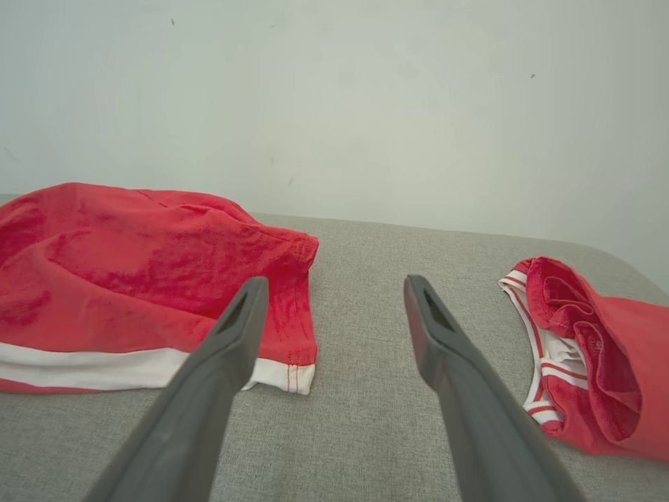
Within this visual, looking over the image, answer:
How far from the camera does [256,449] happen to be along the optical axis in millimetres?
185

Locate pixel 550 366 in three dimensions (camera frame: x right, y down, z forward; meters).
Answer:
(0.148, 0.079, 0.220)

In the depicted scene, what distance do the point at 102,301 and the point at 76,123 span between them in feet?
2.006

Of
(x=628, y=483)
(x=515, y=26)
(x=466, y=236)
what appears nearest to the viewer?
(x=628, y=483)

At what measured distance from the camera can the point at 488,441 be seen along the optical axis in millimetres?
58

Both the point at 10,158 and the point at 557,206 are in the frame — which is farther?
the point at 10,158

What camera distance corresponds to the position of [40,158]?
0.690 metres

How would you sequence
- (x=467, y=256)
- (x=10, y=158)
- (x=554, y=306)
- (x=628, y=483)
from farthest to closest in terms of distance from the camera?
(x=10, y=158)
(x=467, y=256)
(x=554, y=306)
(x=628, y=483)

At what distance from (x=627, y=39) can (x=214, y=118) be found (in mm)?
662

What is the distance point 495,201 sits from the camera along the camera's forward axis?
0.620 meters

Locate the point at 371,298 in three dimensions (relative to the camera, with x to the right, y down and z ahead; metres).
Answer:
(0.033, 0.042, 0.301)

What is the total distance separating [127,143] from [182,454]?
736 mm

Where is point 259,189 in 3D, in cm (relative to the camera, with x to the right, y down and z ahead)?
(-14.1, -11.5, 66.5)

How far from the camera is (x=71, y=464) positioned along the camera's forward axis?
0.576ft

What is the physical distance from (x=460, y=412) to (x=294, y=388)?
154 millimetres

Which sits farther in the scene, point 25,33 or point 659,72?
point 25,33

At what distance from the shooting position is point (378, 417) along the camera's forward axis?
7.95 inches

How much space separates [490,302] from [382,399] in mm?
152

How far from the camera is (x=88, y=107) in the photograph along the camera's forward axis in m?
0.635

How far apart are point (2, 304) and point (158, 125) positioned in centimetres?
49.7

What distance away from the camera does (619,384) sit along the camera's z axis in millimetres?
186

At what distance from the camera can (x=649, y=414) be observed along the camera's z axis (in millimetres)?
161

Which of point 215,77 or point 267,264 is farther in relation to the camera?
point 215,77
